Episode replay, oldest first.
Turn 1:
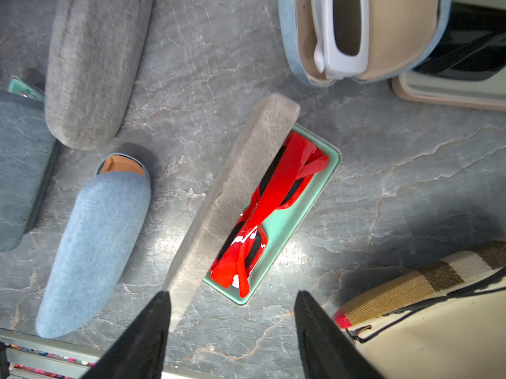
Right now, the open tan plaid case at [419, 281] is 138 millimeters from the gripper tips.
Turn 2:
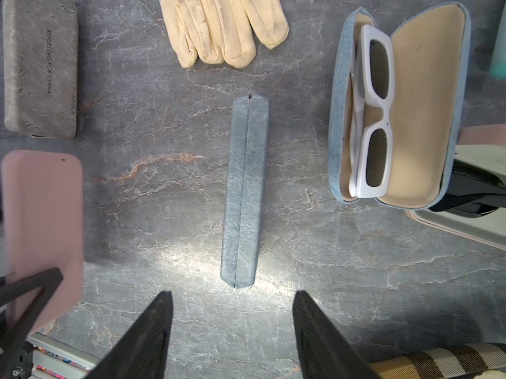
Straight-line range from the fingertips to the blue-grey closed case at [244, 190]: 105 millimeters.
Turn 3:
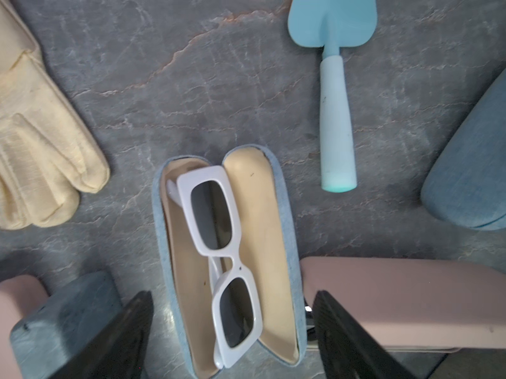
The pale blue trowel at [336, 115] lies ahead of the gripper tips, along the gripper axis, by 111 millimeters.
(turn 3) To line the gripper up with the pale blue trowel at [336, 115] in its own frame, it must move 59 millimeters up.
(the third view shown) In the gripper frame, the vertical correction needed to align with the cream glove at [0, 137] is 40 millimeters up.
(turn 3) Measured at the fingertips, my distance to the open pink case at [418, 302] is 121 millimeters.
